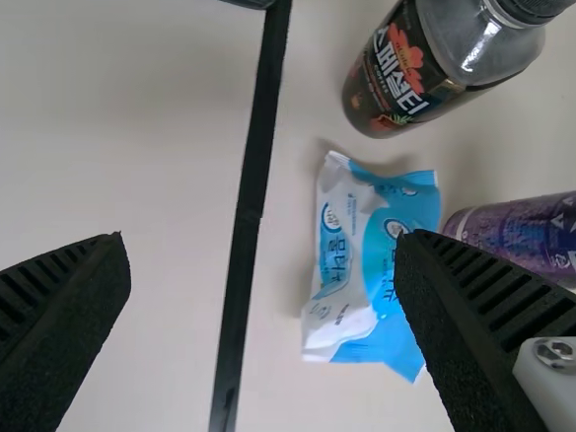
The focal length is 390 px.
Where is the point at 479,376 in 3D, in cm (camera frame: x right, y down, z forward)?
(3.3, 2.7, 6.5)

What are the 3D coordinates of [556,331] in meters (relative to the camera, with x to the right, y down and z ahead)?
(0.049, 0.021, 0.069)

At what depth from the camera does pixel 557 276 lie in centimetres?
21.5

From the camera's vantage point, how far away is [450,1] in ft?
0.586

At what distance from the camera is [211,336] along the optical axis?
0.873ft

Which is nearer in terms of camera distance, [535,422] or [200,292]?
[535,422]

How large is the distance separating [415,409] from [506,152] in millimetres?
227

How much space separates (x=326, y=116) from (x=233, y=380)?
0.204m

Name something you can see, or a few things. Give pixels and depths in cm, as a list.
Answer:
- pack (373, 267): 23.0 cm
- purple container (536, 233): 22.1 cm

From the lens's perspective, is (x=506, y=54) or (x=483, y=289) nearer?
(x=483, y=289)

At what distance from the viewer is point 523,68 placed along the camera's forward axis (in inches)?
7.72

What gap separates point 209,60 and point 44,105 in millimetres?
115

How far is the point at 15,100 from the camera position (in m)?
0.252

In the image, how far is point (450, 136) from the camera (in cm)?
32.2

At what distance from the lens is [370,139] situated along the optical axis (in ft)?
1.000

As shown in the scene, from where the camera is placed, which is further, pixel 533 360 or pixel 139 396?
pixel 139 396

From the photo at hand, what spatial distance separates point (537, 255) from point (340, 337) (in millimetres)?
124

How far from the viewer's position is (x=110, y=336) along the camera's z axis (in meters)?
0.252
